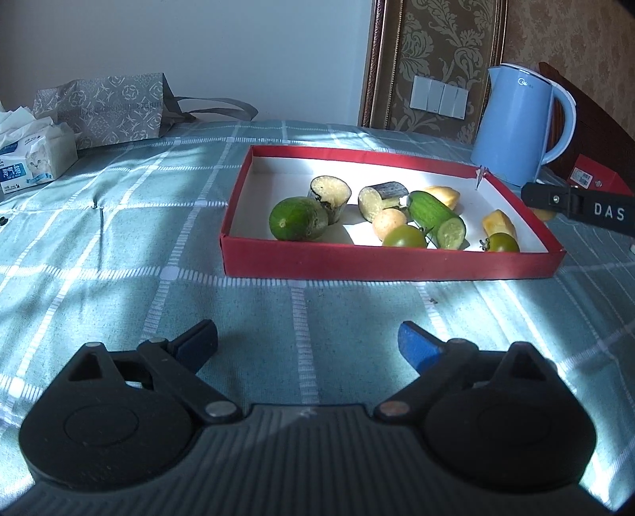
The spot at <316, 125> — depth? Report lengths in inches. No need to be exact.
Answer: I'd say 22 in.
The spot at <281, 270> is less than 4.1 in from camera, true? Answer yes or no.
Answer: no
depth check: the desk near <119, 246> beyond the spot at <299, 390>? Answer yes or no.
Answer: yes
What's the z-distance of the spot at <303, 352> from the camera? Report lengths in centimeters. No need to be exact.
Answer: Close to 16 cm.
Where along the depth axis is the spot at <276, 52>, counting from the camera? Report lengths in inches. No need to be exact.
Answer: 23 in.
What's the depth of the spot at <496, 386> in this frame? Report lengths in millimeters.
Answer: About 60 mm.
